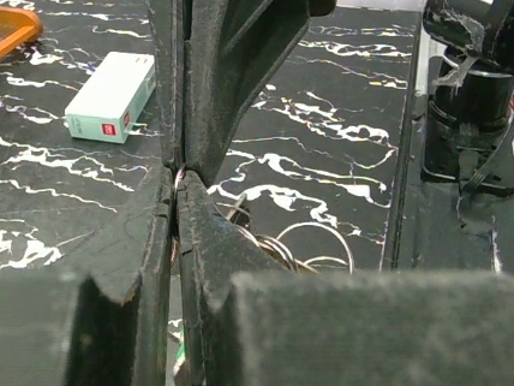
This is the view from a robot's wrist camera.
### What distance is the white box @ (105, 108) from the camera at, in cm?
~48.2 cm.

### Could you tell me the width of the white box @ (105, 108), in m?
~0.063 m.

